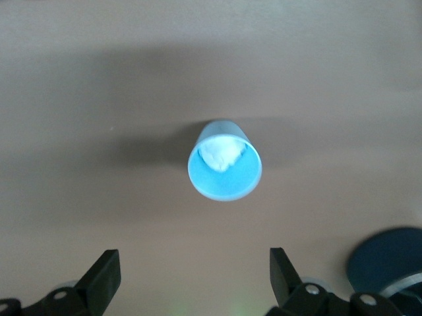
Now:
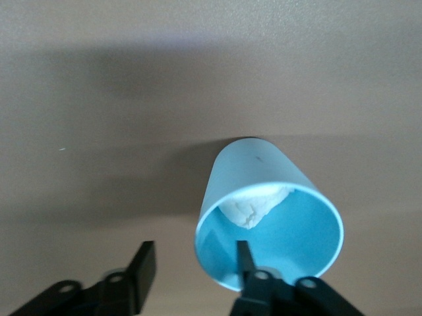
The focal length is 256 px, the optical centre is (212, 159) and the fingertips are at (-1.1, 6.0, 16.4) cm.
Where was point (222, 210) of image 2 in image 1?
[204, 159]
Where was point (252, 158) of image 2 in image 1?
[220, 127]
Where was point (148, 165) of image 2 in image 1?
[161, 136]
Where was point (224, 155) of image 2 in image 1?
[206, 127]
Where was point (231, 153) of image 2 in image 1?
[210, 126]
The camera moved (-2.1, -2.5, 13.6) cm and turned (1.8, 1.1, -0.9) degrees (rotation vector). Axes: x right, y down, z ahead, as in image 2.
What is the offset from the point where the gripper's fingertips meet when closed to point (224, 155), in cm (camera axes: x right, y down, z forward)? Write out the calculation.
Match in image 1: (206, 127)
Lens distortion: small
Corrected for the turn = (206, 127) rotated by (-1.8, -1.1, 0.9) degrees = (202, 135)
Shift in x = 202 - 224 = -22 px
Pixels from centre = 202 - 212 = -10 px
Depth = (focal length · move right - pixels from centre · move ahead) / shift = (256 · (-2.1) - (-10) · 13.6) / (-22) = (-537.6 - (-136)) / (-22) = -401.6 / (-22) = 18.3 cm
Right of the camera = (x - centre x) · depth / focal length = (224 - 212) · 18.3 / 256 = 0.9 cm
Down from the camera = (y - centre y) · depth / focal length = (155 - 159) · 18.3 / 256 = -0.3 cm
From the fingertips = (right, down, depth) - fingertips = (0.9, -0.3, 18.3) - (-1.1, 6.0, 16.4) = (2.0, -6.3, 1.9) cm
Between the fingers? no
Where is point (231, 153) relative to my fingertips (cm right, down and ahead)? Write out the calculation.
Match in image 1: (210, 126)
Lens distortion: small
Corrected for the turn = (210, 126) rotated by (-1.8, -1.1, 0.9) degrees = (206, 134)
Shift in x = 206 - 231 = -25 px
Pixels from centre = 206 - 212 = -6 px
Depth = (focal length · move right - pixels from centre · move ahead) / shift = (256 · (-2.1) - (-6) · 13.6) / (-25) = (-537.6 - (-81.6)) / (-25) = -456 / (-25) = 18.2 cm
Right of the camera = (x - centre x) · depth / focal length = (231 - 212) · 18.2 / 256 = 1.4 cm
Down from the camera = (y - centre y) · depth / focal length = (153 - 159) · 18.2 / 256 = -0.4 cm
From the fingertips = (right, down, depth) - fingertips = (1.4, -0.4, 18.2) - (-1.1, 6.0, 16.4) = (2.5, -6.4, 1.8) cm
Between the fingers? no
